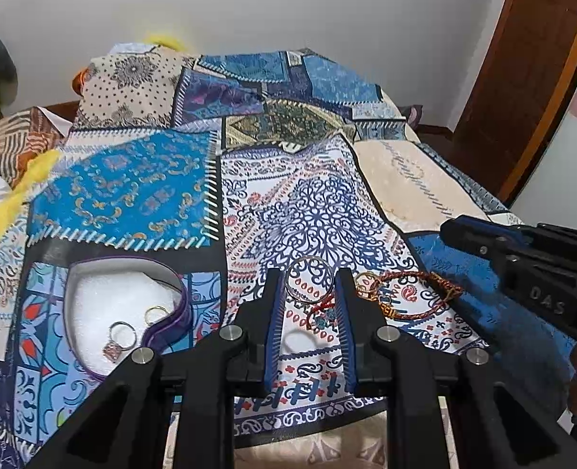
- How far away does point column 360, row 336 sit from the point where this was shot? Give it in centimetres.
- Point column 360, row 336 lies at roughly 8.2cm from the camera.
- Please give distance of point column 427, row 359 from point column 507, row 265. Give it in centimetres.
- The segment joining point column 427, row 359 and point column 507, row 265 has a length of 8.0cm.
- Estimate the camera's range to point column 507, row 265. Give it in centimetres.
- The camera is separated from point column 507, row 265 by 11.0cm.
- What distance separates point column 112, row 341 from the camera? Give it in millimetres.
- The range from the camera to point column 112, row 341 is 162mm.
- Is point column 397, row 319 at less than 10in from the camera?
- yep
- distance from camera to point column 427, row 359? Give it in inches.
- Point column 427, row 359 sits 2.7in from the camera.
